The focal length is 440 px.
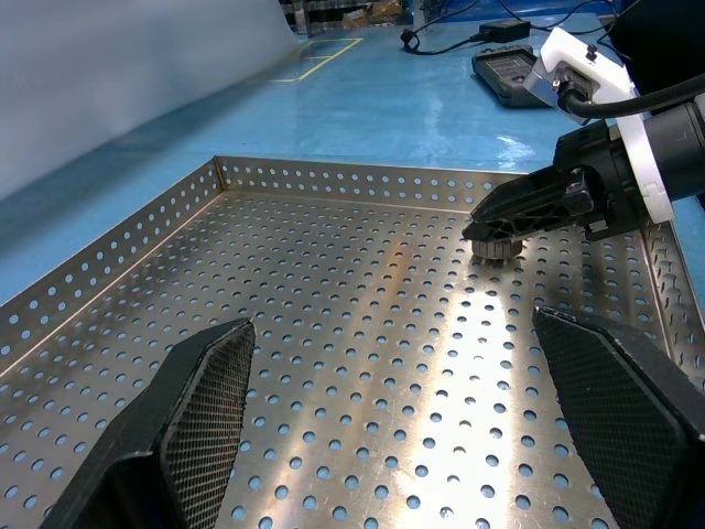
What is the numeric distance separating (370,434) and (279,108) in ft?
1.903

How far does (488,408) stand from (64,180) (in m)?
0.566

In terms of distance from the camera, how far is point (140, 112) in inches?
26.75

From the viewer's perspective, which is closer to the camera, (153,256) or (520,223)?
(520,223)

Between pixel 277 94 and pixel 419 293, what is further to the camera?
pixel 277 94

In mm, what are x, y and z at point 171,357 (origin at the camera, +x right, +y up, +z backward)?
(-34, -16, -80)

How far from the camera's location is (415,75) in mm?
736

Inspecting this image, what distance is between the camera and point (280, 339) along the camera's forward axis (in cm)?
26.9

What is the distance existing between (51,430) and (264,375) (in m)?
0.116

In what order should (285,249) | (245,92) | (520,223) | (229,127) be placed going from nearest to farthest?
(520,223) → (285,249) → (229,127) → (245,92)

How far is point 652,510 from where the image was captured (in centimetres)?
6.4

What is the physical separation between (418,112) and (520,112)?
0.428ft

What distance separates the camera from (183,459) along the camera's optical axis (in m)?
0.066

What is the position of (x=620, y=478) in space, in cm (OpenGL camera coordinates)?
(4.5, -3.6, -7.2)

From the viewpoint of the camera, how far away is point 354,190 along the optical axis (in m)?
0.389

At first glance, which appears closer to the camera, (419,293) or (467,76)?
(419,293)

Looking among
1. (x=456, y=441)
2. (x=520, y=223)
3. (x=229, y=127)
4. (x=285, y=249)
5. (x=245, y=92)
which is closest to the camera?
(x=456, y=441)

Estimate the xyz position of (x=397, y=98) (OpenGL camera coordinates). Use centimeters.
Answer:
(6.5, 25.6, -64.4)

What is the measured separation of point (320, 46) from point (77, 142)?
1.986 feet

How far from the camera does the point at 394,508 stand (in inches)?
7.26

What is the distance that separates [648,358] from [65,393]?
286mm

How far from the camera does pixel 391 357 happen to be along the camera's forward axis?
24.9cm

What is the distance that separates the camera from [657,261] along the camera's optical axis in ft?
0.880
